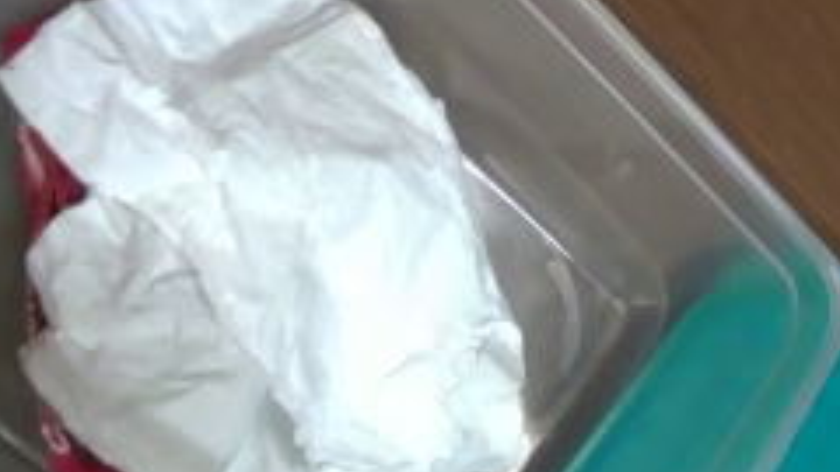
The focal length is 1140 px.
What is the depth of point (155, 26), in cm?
29.7
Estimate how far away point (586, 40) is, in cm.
28.6
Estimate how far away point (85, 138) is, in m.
0.281
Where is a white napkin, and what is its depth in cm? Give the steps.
Location: (274, 358)
Opposite edges: (68, 423), (446, 122)
Size in the image = sqrt((446 - 68)^2 + (423 - 122)^2) = 483 px
True size ≈ 13.5 cm
Distance = focal length * true size / size in the image = 1140 * 13.5 / 483 = 31.9 cm
